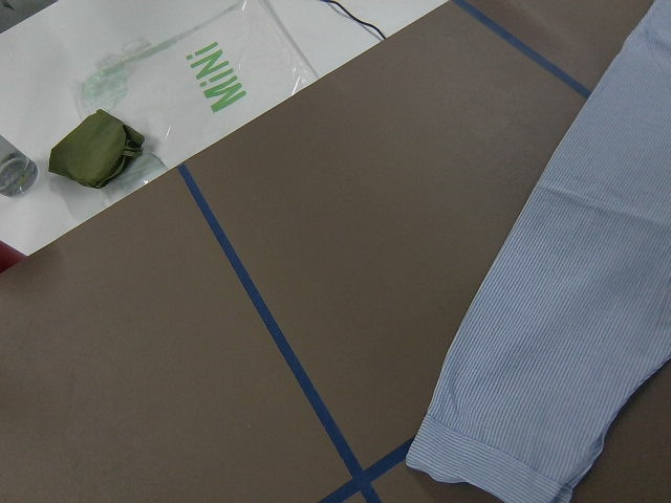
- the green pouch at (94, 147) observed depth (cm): 71.5
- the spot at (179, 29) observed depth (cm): 86.4
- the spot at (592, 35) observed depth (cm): 54.1
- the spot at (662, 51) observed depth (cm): 50.9
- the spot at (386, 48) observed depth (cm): 59.6
